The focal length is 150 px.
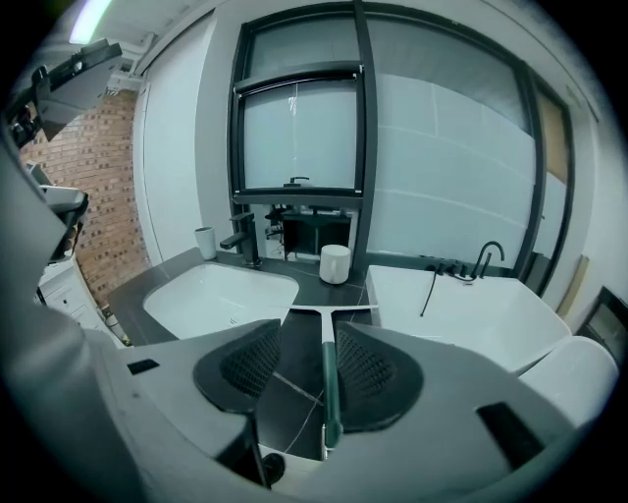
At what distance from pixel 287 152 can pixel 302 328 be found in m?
0.994

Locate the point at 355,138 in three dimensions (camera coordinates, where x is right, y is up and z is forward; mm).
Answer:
(268, 667, 741)

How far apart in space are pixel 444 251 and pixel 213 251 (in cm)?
139.6

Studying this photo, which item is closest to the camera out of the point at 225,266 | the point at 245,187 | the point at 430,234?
the point at 225,266

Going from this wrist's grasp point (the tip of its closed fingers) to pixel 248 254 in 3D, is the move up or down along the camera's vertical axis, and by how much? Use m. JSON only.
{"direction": "up", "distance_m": 0.034}

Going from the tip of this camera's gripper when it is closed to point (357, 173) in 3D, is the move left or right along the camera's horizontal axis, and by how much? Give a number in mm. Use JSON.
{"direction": "right", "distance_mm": 284}

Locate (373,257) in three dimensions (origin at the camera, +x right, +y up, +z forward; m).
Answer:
(0.438, -0.059, 0.987)

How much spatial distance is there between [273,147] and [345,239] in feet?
2.638

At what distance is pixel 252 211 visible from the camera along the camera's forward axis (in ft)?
3.723

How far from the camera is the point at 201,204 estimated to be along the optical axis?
0.758 meters

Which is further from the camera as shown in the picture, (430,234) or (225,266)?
(430,234)

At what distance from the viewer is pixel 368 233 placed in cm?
85.4

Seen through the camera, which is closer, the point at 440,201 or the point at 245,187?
the point at 440,201

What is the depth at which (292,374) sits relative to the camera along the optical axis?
185 mm

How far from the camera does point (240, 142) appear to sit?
856 mm

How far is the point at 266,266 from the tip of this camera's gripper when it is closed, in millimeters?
423

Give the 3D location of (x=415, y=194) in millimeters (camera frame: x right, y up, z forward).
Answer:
(656, 348, 781)

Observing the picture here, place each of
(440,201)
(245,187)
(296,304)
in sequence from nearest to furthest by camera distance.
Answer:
1. (296,304)
2. (440,201)
3. (245,187)

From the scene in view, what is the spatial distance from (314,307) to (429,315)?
1013 mm

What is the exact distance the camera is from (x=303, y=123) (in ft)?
2.505

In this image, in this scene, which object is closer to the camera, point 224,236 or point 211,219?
point 211,219

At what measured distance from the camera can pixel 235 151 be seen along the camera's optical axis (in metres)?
0.859

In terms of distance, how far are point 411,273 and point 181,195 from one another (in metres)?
1.581

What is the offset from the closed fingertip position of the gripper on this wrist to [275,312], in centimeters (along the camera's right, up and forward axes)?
(-7.5, -9.4, 21.5)

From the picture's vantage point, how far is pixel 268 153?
88.3 centimetres

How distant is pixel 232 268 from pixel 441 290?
3.787ft

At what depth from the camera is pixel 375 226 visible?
3.019 feet
